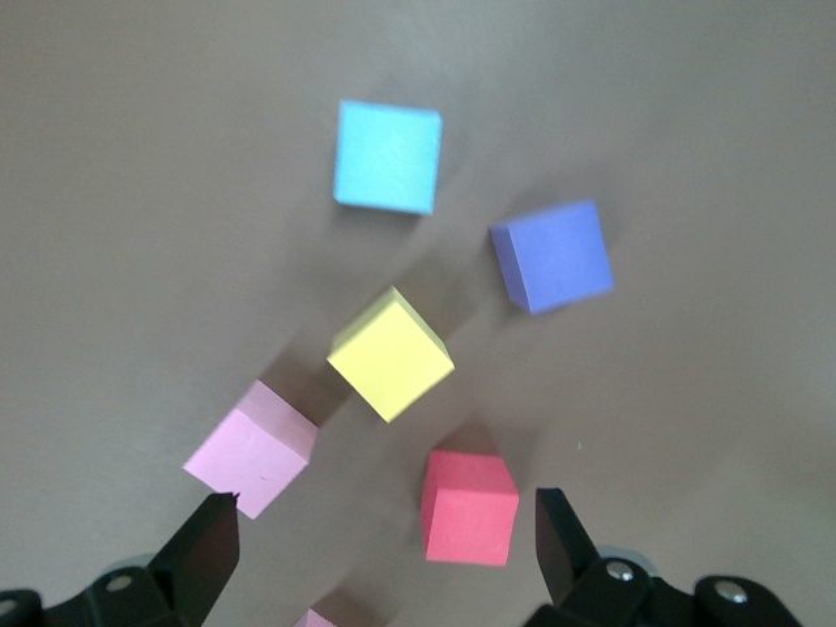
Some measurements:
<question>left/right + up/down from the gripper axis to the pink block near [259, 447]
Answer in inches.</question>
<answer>left by 3.8 and down by 2.0</answer>
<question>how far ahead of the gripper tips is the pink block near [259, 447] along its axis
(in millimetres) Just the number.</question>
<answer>174</answer>
